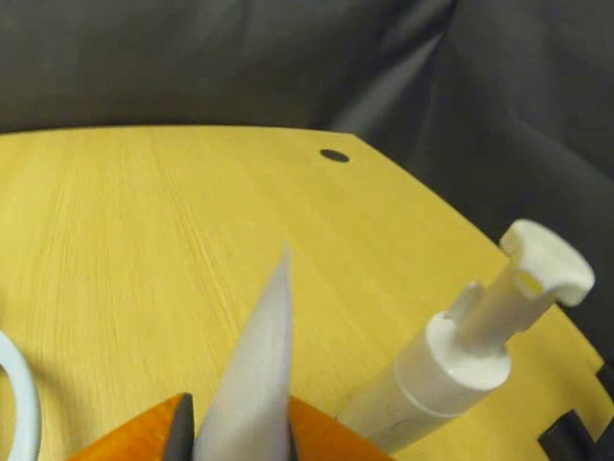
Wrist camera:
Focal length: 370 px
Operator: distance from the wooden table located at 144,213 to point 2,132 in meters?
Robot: Around 0.374 m, point to point.
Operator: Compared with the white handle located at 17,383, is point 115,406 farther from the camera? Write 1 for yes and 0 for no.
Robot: 1
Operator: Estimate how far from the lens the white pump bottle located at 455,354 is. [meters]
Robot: Close to 0.138 m.
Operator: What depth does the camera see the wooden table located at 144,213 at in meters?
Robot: About 0.353 m from the camera.
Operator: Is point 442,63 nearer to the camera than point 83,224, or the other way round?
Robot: Should be point 83,224.
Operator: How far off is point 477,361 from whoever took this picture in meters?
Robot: I'd estimate 0.135 m.
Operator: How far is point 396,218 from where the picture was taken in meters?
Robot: Its depth is about 0.497 m.
